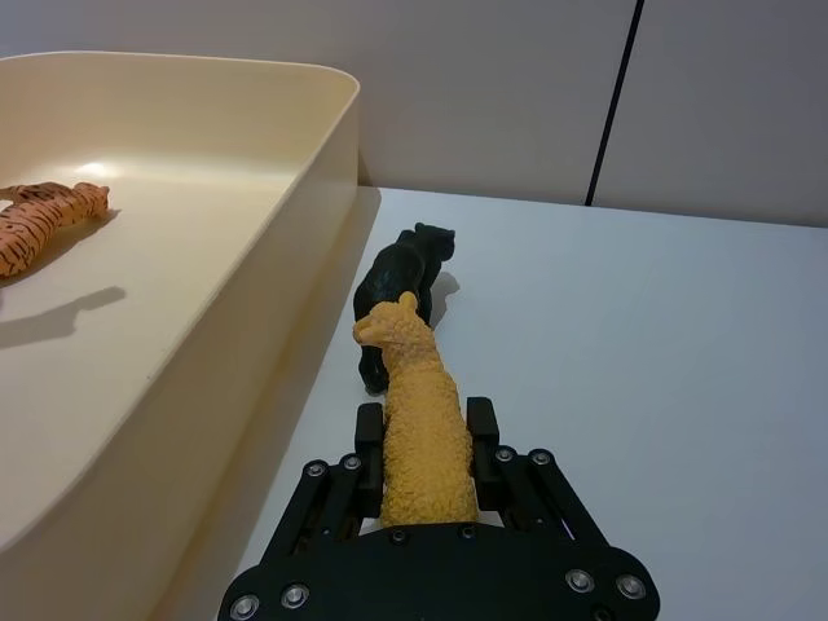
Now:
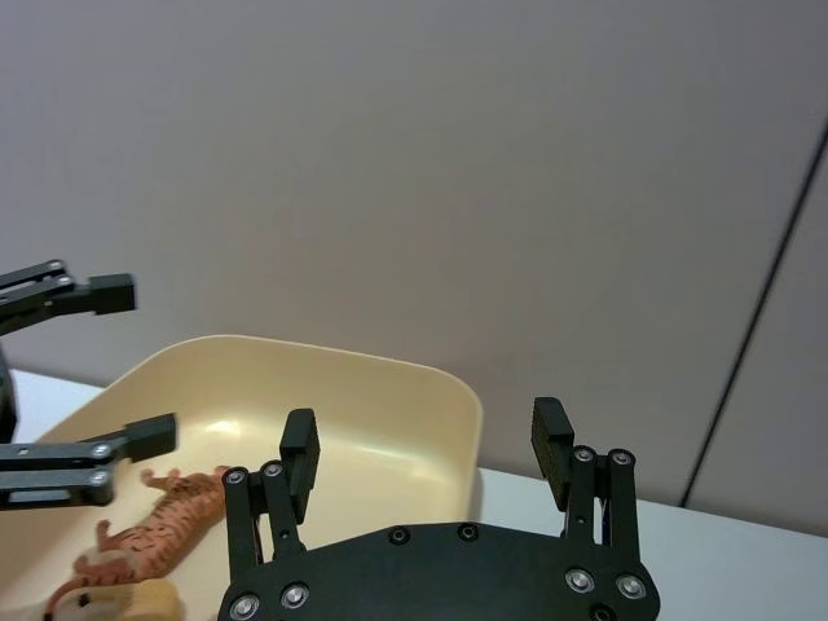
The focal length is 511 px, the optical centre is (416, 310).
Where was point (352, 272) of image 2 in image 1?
out of view
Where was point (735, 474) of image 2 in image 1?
[638, 161]
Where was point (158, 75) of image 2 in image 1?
out of view
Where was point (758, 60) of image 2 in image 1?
out of view
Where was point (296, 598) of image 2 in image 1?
on the gripper
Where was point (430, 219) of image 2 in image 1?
out of view
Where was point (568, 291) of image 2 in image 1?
out of view
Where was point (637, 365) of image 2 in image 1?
[530, 32]
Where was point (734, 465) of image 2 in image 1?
[637, 150]
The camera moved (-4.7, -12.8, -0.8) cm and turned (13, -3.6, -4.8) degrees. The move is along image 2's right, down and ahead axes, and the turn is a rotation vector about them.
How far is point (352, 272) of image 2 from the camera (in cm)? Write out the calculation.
In image 1: out of view, so can't triangulate
Estimated depth ≈ 35.8 cm
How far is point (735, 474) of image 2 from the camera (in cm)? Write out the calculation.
In image 1: (638, 161)
Lens distortion: small
Without the rotation = (638, 161) rotated by (-13, 3.6, 4.8) degrees = (676, 298)
Parallax in y = 298 − 474 = -176 px
Pixels from centre = 298 − 310 = -12 px
Depth = (focal length × move down − pixels from centre × move ahead) / parallax = (511 × (-12.8) − (-12) × (-0.8)) / (-176) = (-6540.8 − 9.6) / (-176) = -6550.4 / (-176) = 37.2 cm
